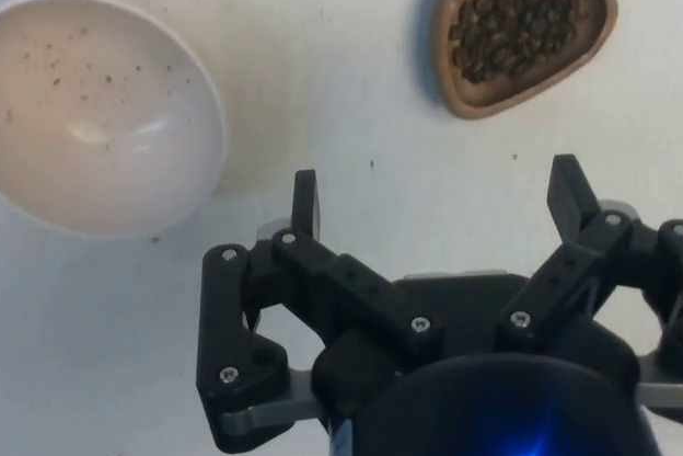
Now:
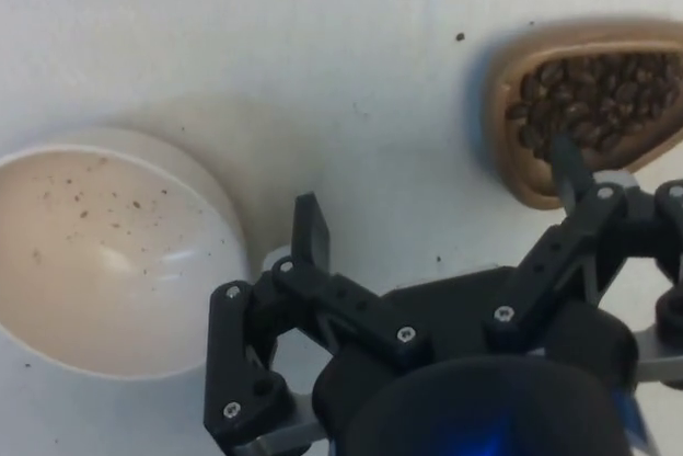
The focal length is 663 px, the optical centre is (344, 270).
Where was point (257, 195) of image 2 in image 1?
[224, 83]
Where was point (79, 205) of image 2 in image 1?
[53, 72]
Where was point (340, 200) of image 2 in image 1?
[297, 97]
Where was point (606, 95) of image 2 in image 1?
[523, 29]
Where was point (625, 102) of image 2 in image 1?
[536, 37]
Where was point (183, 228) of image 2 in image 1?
[150, 107]
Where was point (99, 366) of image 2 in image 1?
[66, 222]
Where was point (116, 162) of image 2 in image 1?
[97, 34]
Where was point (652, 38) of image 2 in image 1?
out of view
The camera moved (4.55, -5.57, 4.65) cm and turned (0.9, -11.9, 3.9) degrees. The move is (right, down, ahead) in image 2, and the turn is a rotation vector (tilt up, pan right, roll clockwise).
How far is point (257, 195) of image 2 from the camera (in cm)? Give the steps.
Match in image 1: (224, 83)
Lens distortion: small
Corrected for the turn = (224, 83) rotated by (-0.9, 11.9, -3.9) degrees = (351, 101)
Disparity in x = 351 - 257 = 94 px
Pixels from centre = 351 - 344 = 7 px
Depth = (focal length * move right - pixels from centre * move ahead) / disparity = (663 * 4.55 - 7 * 4.65) / 94 = (3016.65 - 32.55) / 94 = 2984.1 / 94 = 31.7 cm
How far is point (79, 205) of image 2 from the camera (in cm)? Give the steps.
Match in image 1: (53, 72)
Lens distortion: small
Corrected for the turn = (53, 72) rotated by (-0.9, 11.9, -3.9) degrees = (195, 110)
Disparity in x = 195 - 79 = 116 px
Pixels from centre = 195 - 344 = -149 px
Depth = (focal length * move right - pixels from centre * move ahead) / disparity = (663 * 4.55 - (-149) * 4.65) / 116 = (3016.65 - (-692.85)) / 116 = 3709.5 / 116 = 32.0 cm
